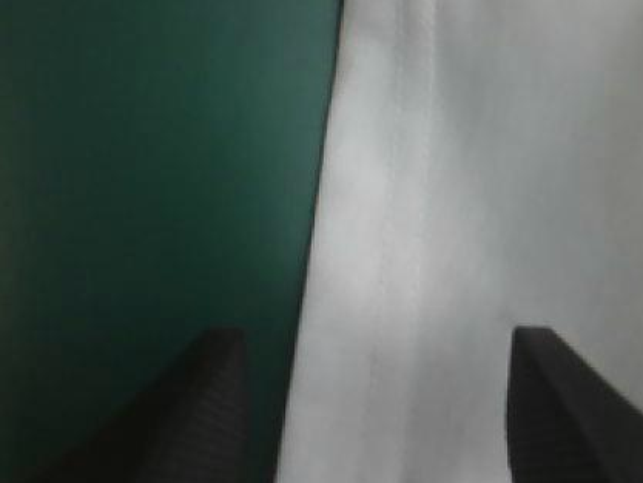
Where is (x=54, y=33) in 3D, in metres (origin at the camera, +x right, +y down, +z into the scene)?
(-0.048, -0.038, 0.140)

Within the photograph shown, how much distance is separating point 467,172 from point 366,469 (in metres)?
0.062

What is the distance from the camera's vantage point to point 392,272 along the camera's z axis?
0.151m

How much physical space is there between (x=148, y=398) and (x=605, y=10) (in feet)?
0.397

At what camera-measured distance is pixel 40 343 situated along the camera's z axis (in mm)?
142

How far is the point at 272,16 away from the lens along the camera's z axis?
0.146 meters

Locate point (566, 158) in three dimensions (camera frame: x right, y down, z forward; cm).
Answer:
(5.1, -1.7, 15.6)

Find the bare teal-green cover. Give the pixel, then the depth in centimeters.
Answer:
(91,127), 14.2 centimeters

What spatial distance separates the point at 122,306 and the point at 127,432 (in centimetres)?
5.8

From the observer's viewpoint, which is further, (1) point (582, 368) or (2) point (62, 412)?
(2) point (62, 412)

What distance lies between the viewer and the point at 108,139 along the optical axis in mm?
142

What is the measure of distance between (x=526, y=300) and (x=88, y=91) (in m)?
0.094

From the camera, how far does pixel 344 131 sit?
0.148 m

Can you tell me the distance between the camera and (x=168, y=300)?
145 mm

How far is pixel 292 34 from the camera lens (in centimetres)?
14.7

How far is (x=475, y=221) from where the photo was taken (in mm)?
153

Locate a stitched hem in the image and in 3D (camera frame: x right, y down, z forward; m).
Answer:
[390, 158], at (0.014, -0.017, 0.150)

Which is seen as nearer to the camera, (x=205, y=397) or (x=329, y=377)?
(x=205, y=397)
